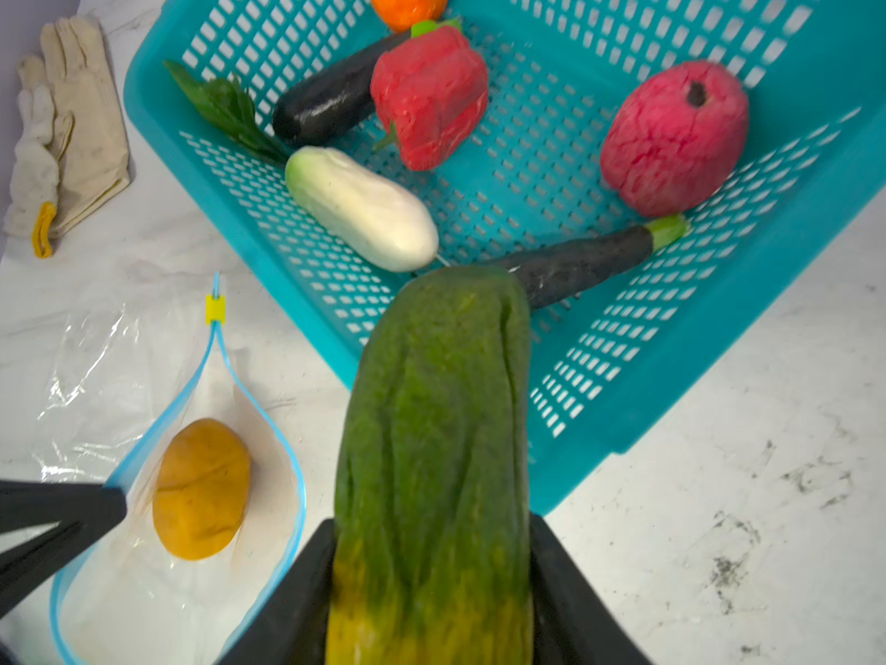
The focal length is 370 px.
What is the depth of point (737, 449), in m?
0.210
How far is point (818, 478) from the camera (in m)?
0.198
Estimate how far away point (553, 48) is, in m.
0.264
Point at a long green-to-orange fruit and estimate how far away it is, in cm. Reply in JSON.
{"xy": [432, 403], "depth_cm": 7.8}
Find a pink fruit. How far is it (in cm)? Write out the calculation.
Position in the image: (674, 137)
Edge pixels: (632, 93), (724, 181)
Size in the image = √((724 - 632)² + (181 - 93)²) = 127 px
True size ≈ 6.3 cm
Depth = focal length · true size / size in the image = 370 · 6.3 / 127 = 18.4 cm
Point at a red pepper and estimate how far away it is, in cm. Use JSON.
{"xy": [429, 92], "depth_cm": 22.8}
